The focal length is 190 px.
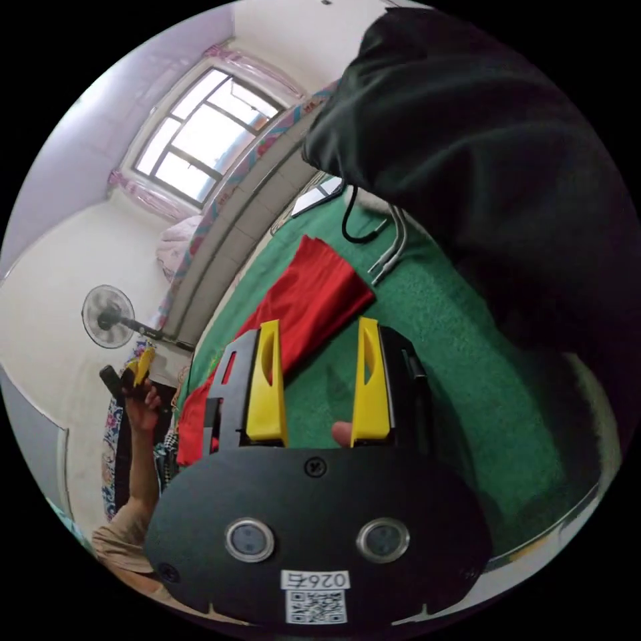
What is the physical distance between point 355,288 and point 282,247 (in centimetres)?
32.8

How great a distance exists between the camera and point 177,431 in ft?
2.227

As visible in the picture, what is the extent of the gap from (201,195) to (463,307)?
391.4 centimetres

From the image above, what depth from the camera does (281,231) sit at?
50.0 cm

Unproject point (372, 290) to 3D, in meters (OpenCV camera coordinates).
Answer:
(0.054, -0.037, 0.196)

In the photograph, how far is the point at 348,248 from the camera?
0.255m

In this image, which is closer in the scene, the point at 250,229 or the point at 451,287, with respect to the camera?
the point at 451,287

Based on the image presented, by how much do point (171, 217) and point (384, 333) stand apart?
3751mm

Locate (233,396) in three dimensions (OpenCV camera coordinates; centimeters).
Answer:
(-3.8, 3.0, 7.2)

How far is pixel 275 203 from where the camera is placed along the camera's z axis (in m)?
1.041

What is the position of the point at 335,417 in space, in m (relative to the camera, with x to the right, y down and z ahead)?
(0.012, 0.088, 0.167)

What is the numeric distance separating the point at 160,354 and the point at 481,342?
2078 mm

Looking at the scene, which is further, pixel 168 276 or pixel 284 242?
pixel 168 276

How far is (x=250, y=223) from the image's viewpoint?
1.081 m

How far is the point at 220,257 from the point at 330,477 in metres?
1.440

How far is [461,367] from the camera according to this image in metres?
0.110

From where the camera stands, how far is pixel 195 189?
230.4 cm

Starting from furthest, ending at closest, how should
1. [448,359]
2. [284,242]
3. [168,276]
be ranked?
[168,276], [284,242], [448,359]

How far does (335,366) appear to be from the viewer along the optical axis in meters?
0.192

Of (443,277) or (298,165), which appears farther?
(298,165)

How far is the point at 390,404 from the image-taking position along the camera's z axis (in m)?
0.069

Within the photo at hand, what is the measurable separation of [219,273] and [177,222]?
7.745 feet

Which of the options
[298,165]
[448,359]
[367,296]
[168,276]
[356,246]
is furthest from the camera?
[168,276]
